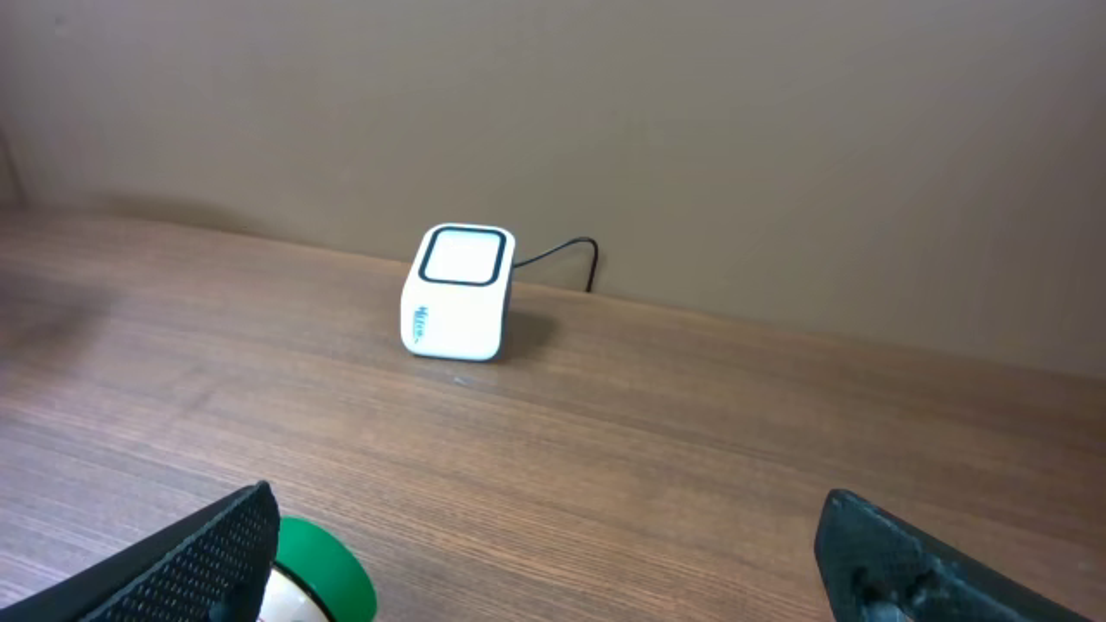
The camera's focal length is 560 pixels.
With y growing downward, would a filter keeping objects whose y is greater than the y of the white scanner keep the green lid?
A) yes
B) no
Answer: A
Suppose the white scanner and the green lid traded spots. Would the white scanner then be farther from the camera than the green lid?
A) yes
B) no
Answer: B
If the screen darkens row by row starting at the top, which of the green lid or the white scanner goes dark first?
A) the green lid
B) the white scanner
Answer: B
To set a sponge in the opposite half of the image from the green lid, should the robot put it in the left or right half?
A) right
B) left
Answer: A
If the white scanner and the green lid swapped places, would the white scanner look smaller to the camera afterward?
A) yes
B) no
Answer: B
